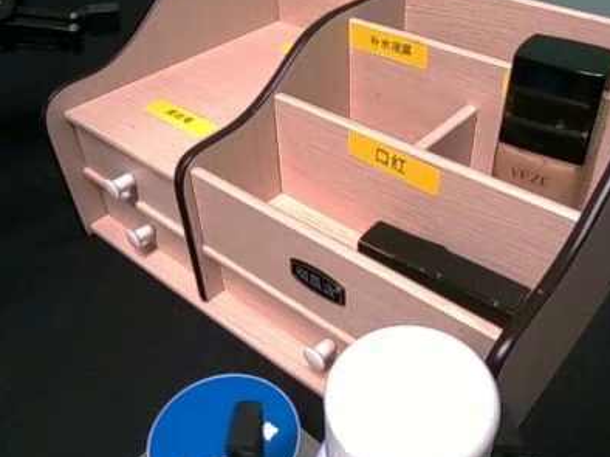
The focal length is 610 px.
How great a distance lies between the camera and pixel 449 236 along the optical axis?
26.5cm

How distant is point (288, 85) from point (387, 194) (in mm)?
78

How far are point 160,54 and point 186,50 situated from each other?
0.020 m

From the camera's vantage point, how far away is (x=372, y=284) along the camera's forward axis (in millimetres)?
228

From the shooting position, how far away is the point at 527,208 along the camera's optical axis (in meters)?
0.230

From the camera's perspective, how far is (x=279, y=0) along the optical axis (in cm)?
42.7

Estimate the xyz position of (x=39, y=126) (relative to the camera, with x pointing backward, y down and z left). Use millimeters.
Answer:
(-504, -83, 214)

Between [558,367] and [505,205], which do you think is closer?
[505,205]

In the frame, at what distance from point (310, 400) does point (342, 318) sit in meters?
0.058

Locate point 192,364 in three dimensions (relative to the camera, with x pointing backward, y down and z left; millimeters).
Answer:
(-309, 68, 56)

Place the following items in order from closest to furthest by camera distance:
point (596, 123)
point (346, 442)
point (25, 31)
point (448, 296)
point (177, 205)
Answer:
point (346, 442), point (596, 123), point (448, 296), point (177, 205), point (25, 31)

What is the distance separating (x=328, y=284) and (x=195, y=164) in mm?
87

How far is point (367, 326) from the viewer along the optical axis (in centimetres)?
24.5

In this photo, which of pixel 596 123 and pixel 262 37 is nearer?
pixel 596 123

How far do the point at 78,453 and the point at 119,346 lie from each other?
6.0cm

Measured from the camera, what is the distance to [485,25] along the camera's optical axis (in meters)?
0.326

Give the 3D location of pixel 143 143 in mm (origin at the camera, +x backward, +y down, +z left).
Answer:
(-317, -44, 82)

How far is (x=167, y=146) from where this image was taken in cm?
31.4

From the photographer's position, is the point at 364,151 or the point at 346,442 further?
the point at 364,151

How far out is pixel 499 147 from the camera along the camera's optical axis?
0.851 ft

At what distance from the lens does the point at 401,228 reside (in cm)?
28.5

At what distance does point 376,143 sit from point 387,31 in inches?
2.99

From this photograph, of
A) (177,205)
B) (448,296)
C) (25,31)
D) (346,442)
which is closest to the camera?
(346,442)
